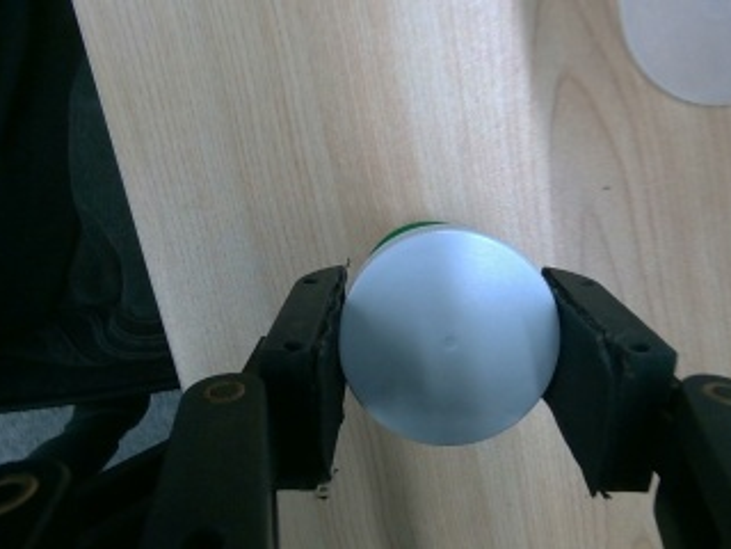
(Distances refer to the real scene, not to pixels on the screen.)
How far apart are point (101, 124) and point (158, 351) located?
0.123 meters

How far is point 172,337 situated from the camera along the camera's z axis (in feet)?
0.521

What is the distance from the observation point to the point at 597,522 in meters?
0.155

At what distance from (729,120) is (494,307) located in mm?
111

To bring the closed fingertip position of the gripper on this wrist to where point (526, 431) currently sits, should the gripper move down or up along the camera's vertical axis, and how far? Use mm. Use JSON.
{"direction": "down", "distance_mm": 43}

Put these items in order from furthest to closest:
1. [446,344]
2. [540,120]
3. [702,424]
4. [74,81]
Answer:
[74,81] > [540,120] > [446,344] > [702,424]

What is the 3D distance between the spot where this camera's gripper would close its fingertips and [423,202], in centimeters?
4.5

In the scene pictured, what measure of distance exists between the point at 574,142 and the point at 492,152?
0.024m

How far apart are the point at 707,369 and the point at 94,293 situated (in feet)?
0.902

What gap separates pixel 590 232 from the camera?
14.4 centimetres

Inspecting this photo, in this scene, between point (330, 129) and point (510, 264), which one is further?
point (330, 129)

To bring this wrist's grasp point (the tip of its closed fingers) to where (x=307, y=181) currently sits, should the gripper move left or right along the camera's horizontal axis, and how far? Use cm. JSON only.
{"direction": "left", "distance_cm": 3.3}

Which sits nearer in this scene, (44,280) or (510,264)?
(510,264)

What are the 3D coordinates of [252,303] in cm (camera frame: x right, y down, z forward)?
(-3.4, 0.9, 15.5)

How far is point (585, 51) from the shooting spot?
0.137m

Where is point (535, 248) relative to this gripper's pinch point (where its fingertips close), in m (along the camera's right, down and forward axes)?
(0.035, -0.014, 0.034)

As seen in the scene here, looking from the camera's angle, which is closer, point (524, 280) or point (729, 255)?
point (524, 280)

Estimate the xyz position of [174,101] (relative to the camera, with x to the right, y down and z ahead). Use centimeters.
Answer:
(-5.5, -5.0, 14.8)

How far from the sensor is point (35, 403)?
0.339 metres

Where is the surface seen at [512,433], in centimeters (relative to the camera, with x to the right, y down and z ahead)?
(4.7, 5.0, 15.3)

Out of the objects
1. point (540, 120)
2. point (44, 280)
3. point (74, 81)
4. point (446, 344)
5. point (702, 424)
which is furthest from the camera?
point (44, 280)

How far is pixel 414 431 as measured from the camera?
0.281 ft

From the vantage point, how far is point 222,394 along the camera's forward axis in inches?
2.76

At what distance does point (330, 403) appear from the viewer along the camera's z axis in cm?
8.1

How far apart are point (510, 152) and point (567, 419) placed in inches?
3.36

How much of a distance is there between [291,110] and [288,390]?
97 mm

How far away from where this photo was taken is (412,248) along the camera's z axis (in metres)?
0.083
